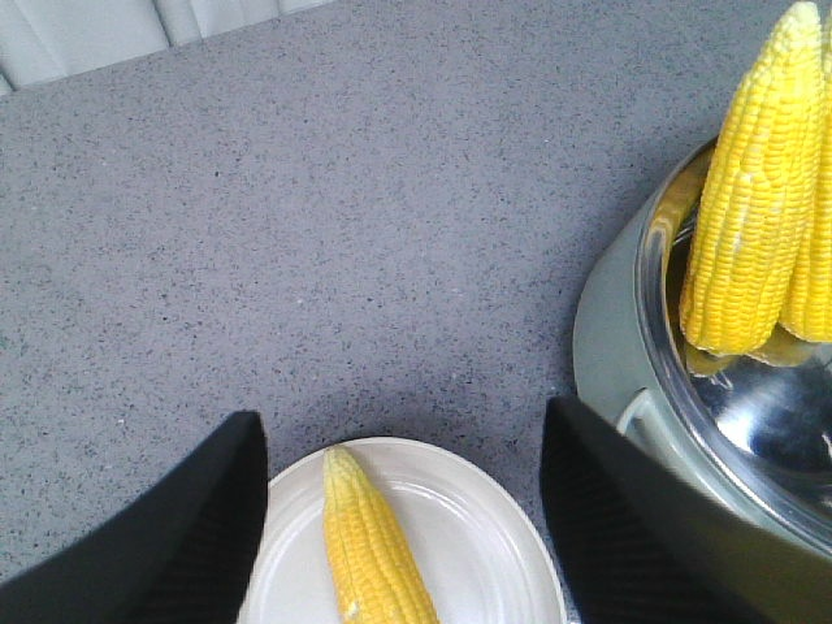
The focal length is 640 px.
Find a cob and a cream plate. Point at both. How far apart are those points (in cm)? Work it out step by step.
Cob: pixel (380, 588), depth ≈ 33.0 cm
Cream plate: pixel (481, 555), depth ≈ 37.3 cm
Difference in the image plane ≈ 5.7 cm
Depth difference = 37.3 - 33.0 = 4.3 cm
Total distance = sqrt(difference in the image plane^2 + depth difference^2) = sqrt(5.7^2 + 4.3^2) = 7.1 cm
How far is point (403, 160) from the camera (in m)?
0.491
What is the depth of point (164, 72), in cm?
52.2
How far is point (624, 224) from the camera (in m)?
0.469
